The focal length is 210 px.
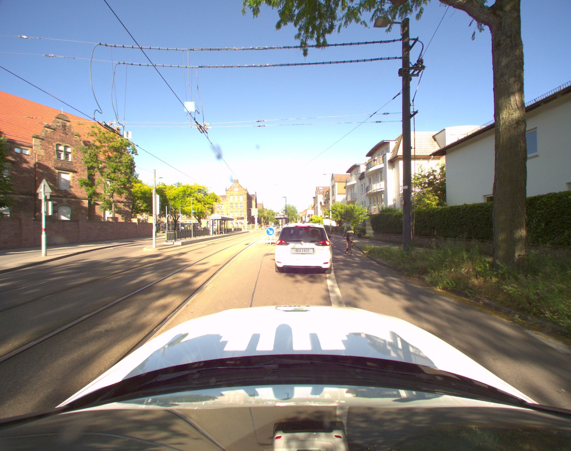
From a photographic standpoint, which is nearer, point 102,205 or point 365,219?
point 365,219

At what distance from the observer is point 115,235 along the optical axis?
25.0 m

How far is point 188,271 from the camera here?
24.2 ft

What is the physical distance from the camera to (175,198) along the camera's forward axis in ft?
185

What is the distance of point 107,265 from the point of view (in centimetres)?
903

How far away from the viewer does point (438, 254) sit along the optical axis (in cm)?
633

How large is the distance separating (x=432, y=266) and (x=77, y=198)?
145 ft

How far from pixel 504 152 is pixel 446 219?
676cm

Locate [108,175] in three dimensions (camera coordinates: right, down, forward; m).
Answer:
(-26.46, -7.03, 31.19)

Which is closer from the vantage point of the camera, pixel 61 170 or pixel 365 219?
pixel 365 219

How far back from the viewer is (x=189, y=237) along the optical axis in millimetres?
24392

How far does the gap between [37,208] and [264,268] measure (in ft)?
128

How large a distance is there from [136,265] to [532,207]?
575 inches

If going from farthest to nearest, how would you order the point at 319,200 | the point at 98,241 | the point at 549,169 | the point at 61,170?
the point at 319,200 > the point at 61,170 > the point at 98,241 > the point at 549,169

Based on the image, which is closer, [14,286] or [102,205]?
[14,286]

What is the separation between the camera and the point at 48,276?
7.00 m

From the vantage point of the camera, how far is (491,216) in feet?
15.7

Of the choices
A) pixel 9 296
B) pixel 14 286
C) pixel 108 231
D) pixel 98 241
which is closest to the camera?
pixel 9 296

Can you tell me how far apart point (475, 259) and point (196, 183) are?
60.7m

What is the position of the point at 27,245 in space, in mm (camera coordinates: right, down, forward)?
(-18982, 1541, 15487)

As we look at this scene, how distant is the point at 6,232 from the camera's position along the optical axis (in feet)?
46.7

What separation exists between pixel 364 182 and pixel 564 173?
2345cm

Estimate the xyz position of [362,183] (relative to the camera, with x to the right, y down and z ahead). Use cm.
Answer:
(1153, -630, 3352)
